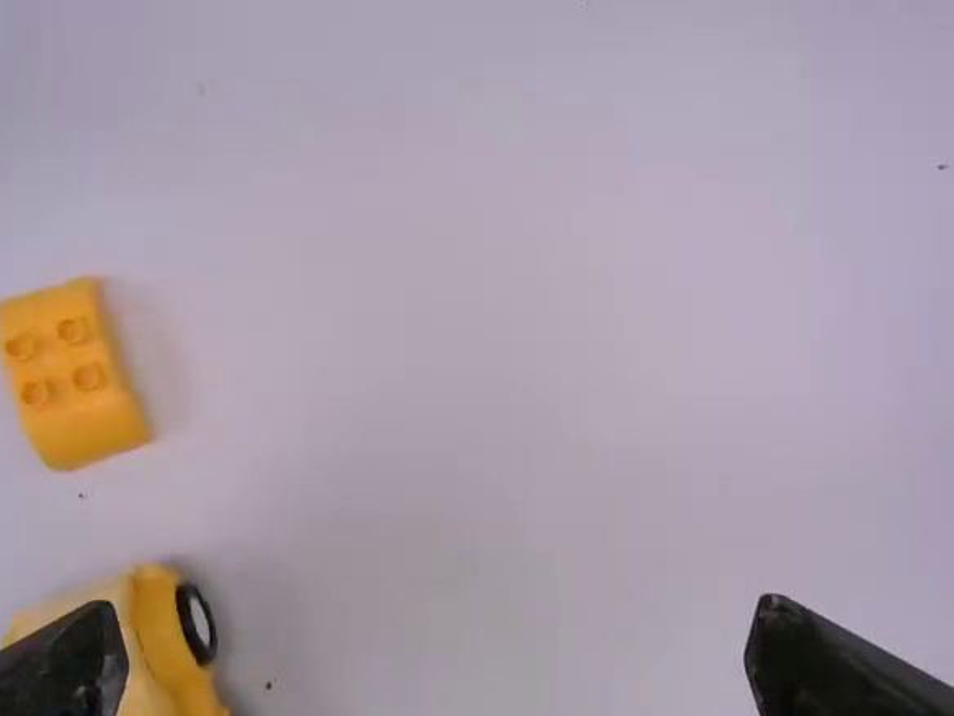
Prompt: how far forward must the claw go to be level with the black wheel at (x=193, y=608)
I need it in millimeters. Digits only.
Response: 79

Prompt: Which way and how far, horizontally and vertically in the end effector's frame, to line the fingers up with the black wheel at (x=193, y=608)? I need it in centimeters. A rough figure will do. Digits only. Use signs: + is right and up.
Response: -8, -7

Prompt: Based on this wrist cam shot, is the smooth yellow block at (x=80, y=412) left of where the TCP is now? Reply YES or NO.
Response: YES.

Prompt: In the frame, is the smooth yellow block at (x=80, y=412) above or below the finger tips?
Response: Above.

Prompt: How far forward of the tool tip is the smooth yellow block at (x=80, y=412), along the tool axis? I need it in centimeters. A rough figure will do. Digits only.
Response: 11

